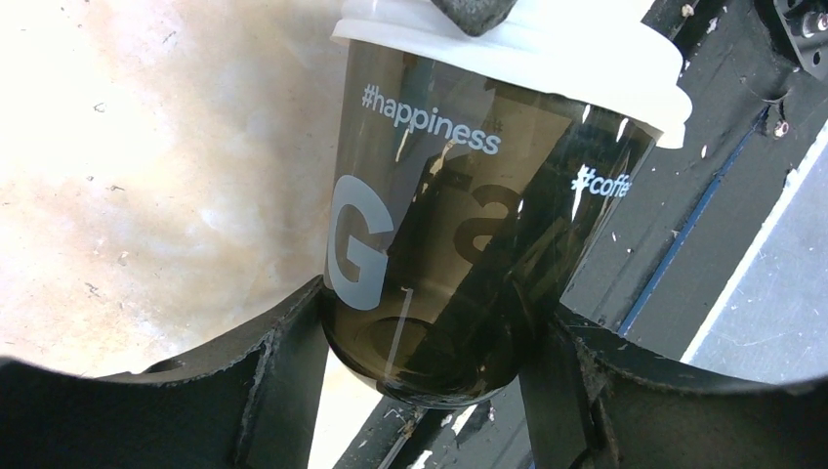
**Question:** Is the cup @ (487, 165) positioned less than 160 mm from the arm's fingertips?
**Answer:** Yes

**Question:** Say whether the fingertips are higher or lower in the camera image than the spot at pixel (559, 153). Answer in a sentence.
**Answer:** In the camera image, the fingertips appear lower than the spot at pixel (559, 153).

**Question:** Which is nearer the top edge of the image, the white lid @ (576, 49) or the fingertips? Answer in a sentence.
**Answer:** The white lid @ (576, 49) is nearer the top of the image than the fingertips.

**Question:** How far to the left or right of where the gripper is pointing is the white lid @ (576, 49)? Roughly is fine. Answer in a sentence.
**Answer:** The arm's lateral step to align the jaws with the white lid @ (576, 49) is 3 cm right.

